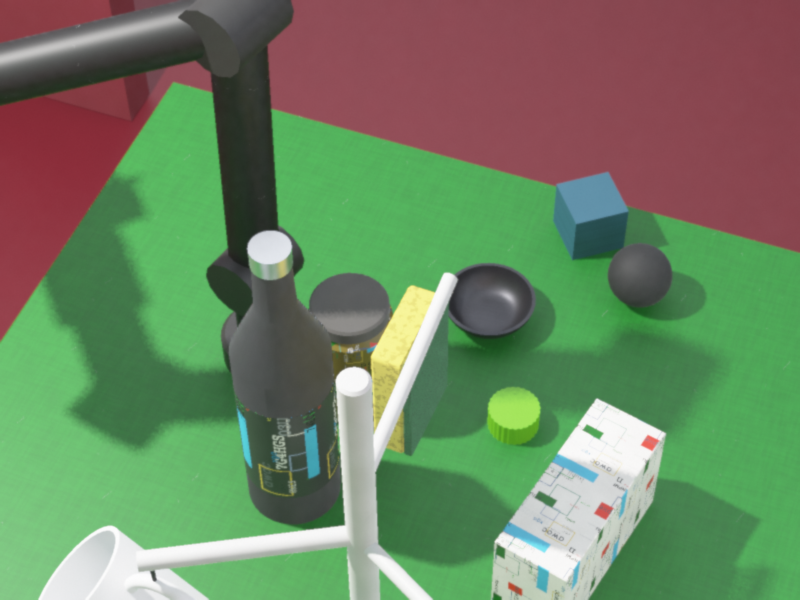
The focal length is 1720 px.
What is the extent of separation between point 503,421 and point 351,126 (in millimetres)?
1427

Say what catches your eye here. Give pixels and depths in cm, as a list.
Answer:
- cube (590, 215): 152.8 cm
- bowl (491, 300): 152.7 cm

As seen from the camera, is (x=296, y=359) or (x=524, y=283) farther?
(x=524, y=283)

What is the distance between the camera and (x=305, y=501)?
1365mm

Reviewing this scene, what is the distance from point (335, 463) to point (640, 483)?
241 mm

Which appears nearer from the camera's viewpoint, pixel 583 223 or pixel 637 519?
pixel 637 519

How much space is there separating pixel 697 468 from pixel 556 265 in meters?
0.243

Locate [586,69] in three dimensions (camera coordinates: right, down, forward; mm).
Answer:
(311, -384, 2865)

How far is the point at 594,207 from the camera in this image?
1.533 metres

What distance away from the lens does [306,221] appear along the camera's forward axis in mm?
1593

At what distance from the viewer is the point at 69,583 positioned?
1241mm

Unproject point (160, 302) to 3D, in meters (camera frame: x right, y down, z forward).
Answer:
(-0.214, 0.002, 1.534)

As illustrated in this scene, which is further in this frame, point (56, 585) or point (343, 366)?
point (343, 366)

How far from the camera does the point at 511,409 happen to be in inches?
56.28

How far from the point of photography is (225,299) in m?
1.405

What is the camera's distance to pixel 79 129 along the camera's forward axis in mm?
2789

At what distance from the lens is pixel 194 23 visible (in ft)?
3.821

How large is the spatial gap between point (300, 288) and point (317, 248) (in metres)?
0.049
